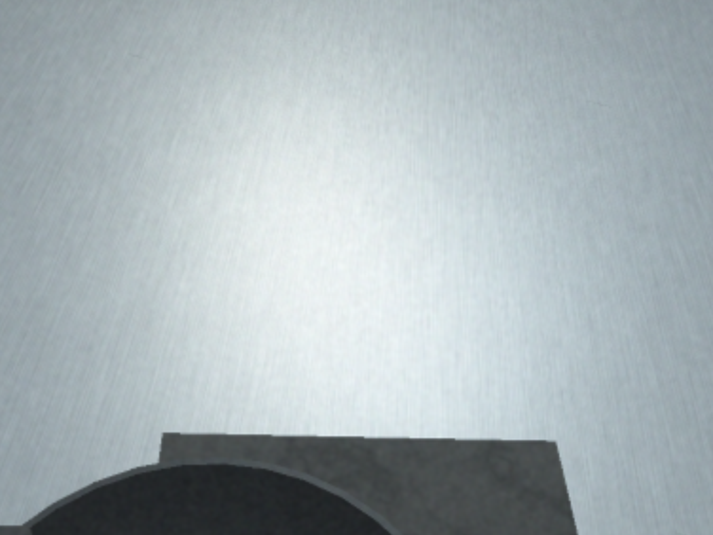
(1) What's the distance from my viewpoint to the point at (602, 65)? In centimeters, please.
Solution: About 68.0 cm from the camera.
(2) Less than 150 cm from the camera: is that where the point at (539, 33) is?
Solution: Yes.
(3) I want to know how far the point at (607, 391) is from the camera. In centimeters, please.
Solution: Its depth is about 44.3 cm.
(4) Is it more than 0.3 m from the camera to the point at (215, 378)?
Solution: Yes.
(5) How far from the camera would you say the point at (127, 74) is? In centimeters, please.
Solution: The depth is 61.6 cm.
